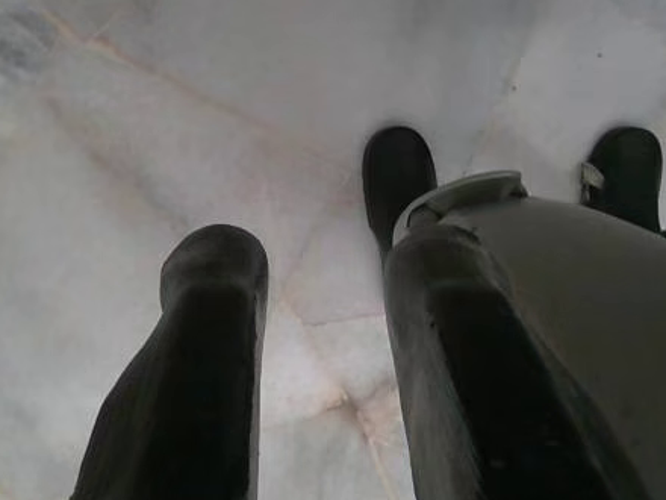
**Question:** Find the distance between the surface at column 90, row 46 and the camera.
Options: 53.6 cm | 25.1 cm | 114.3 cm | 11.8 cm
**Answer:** 53.6 cm

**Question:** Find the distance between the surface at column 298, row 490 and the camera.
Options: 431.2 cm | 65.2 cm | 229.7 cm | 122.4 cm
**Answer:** 65.2 cm

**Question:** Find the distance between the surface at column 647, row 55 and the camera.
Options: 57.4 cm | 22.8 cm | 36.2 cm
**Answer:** 57.4 cm

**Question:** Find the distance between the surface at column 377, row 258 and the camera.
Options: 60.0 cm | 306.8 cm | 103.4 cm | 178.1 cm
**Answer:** 60.0 cm

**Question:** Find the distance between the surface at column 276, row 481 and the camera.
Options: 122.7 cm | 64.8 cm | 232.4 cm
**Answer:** 64.8 cm

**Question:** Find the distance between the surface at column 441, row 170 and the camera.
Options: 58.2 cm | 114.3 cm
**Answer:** 58.2 cm

